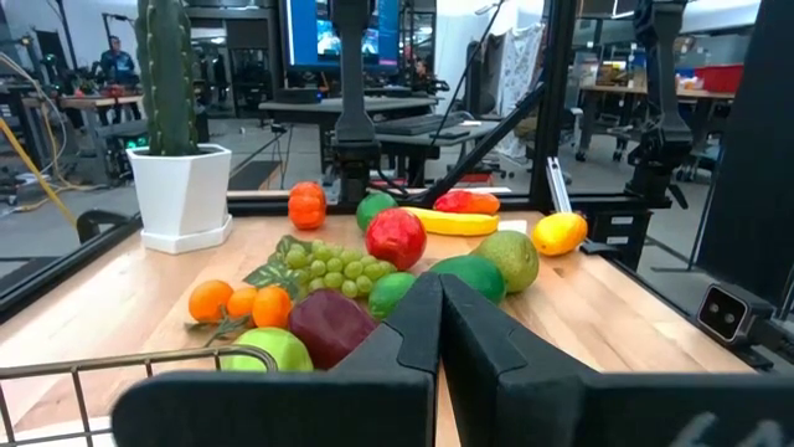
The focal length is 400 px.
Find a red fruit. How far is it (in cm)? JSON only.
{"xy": [395, 236], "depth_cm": 50.1}
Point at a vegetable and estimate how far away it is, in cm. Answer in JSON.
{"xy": [467, 203], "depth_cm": 68.5}
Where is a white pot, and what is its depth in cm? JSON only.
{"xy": [180, 181], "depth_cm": 54.4}
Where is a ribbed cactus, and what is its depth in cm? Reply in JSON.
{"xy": [164, 22], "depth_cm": 50.0}
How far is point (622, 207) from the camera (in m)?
0.800
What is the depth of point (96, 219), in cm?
62.7
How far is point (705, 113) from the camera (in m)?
3.718
